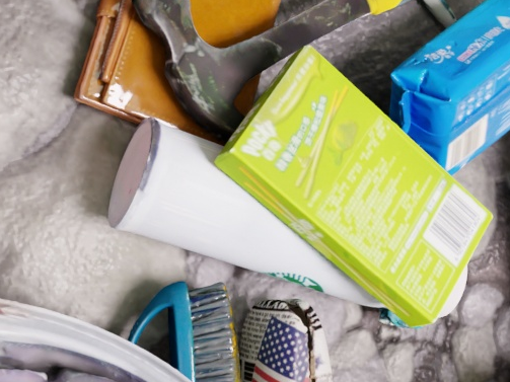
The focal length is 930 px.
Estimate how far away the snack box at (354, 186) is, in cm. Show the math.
Opposite edges: (247, 115), (460, 296)
True size parallel to the image plane ≈ 16.1 cm
Apparent size = √((460 − 247)² + (296 − 115)²) = 280 px
Depth = focal length × true size / apparent size = 930 × 16.1 / 280 = 53.5 cm
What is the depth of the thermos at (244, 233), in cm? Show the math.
Opposite edges: (109, 219), (382, 305)
True size parallel to the image plane ≈ 17.5 cm
Apparent size = √((382 − 109)² + (305 − 219)²) = 286 px
Depth = focal length × true size / apparent size = 930 × 17.5 / 286 = 56.9 cm
